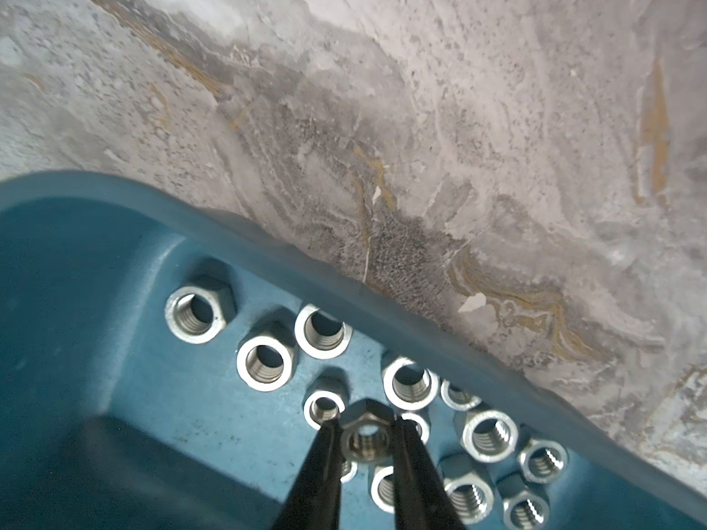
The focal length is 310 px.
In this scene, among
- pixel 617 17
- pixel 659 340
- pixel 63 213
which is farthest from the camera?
pixel 659 340

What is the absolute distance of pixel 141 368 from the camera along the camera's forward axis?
0.150 metres

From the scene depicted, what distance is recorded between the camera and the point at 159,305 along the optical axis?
142mm

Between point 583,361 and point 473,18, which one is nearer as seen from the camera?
point 473,18

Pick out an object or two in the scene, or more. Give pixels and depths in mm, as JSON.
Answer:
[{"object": "shallow dark teal-blue plastic tub", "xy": [67, 299], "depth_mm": 105}, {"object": "grey marble-patterned counter", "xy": [519, 132], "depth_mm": 121}]

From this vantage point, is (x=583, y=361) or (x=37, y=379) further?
(x=583, y=361)

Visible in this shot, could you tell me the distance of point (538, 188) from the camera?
0.407 feet

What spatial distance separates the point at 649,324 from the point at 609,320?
1.8 centimetres

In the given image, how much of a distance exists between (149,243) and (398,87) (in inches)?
4.44

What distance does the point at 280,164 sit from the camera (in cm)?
13.0

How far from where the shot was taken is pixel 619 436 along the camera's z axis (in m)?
0.141

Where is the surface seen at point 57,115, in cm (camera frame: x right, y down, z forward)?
(-12.3, -5.8, 13.4)

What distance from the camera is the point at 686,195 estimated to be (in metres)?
0.120

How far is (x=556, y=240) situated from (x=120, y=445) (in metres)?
0.216

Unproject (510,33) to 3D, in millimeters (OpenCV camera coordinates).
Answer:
(61, -84, 115)

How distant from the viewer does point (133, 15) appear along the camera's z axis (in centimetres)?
12.5

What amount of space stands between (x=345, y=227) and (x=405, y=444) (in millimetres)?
81

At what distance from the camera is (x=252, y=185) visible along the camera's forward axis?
13.3cm
